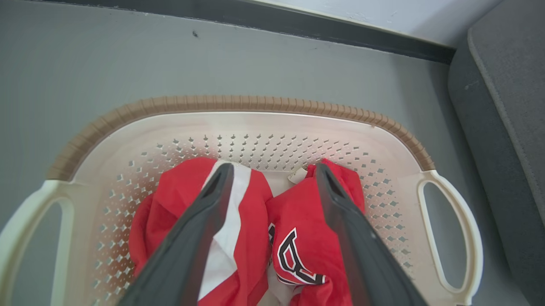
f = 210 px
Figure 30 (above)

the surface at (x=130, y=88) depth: 267 millimeters
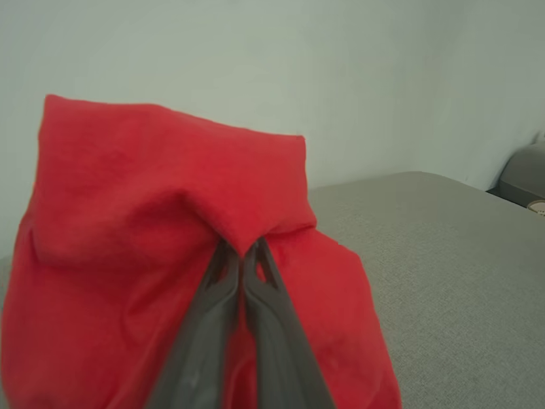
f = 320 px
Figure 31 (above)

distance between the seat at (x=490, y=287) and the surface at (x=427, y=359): 190 millimeters
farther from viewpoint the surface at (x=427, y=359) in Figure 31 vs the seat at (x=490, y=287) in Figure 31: the seat at (x=490, y=287) in Figure 31
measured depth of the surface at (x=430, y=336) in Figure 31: 305 millimeters
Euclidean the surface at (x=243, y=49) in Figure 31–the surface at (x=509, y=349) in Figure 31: 467 millimeters
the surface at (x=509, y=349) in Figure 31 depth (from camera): 313 millimeters
